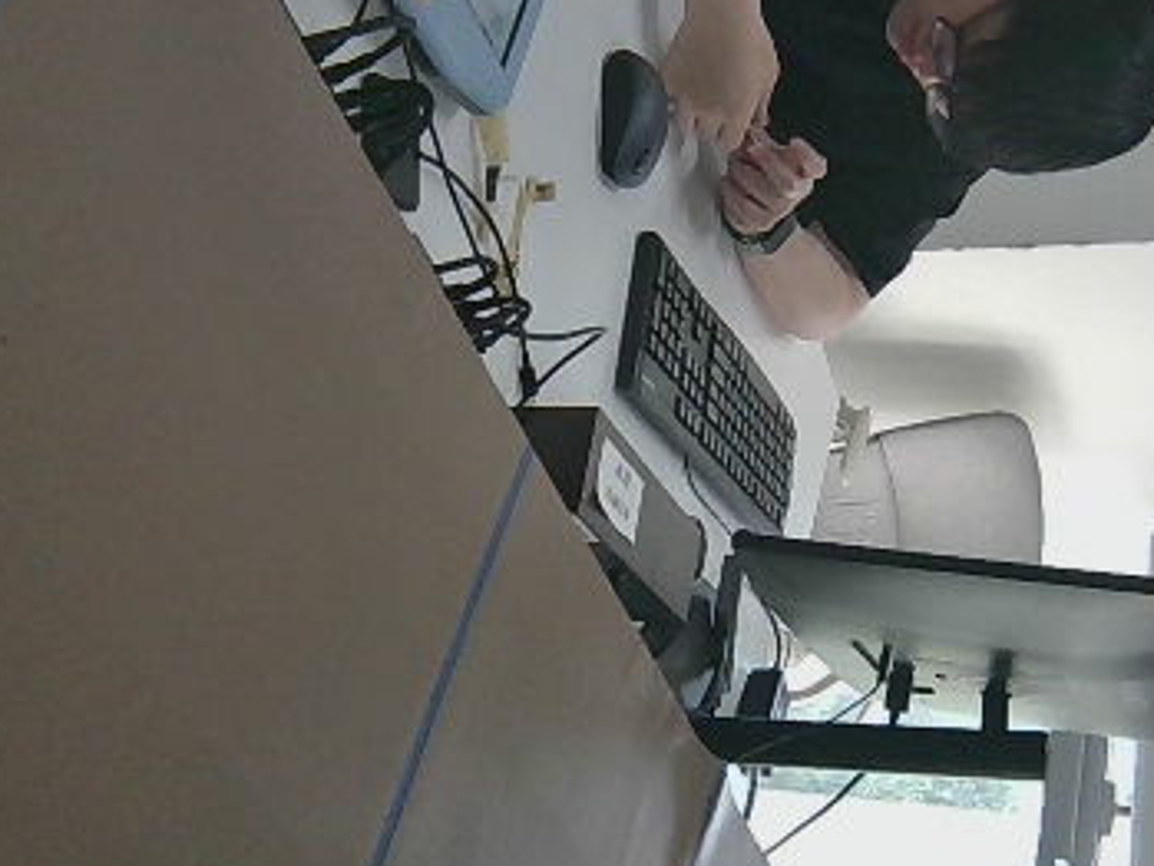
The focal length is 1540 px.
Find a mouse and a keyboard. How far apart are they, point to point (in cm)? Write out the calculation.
Mouse: pixel (636, 97), depth ≈ 119.5 cm
Keyboard: pixel (686, 368), depth ≈ 134.2 cm
Offset across the image ≈ 19.7 cm
Depth offset = 134.2 - 119.5 = 14.7 cm
Straight-line distance = √(offset across the image² + depth offset²) = √(19.7² + 14.7²) = 24.6 cm
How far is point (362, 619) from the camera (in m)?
0.720
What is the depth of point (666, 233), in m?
1.332
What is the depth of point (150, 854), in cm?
58.7
